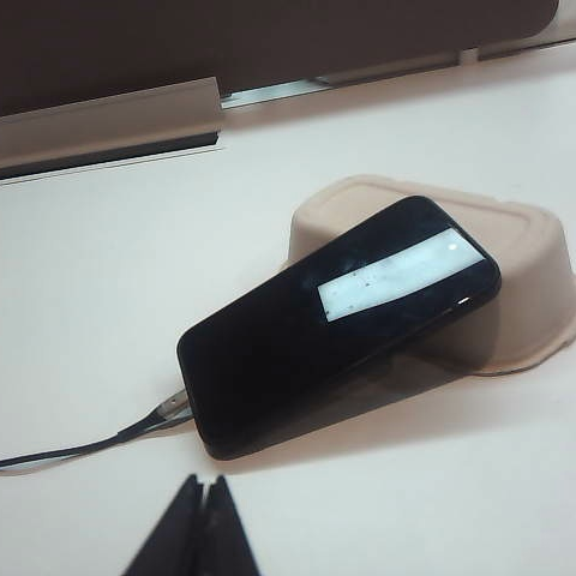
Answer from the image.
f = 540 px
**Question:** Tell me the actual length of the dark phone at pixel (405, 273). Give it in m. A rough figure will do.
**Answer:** 0.16

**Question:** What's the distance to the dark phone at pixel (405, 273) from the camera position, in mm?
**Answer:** 266

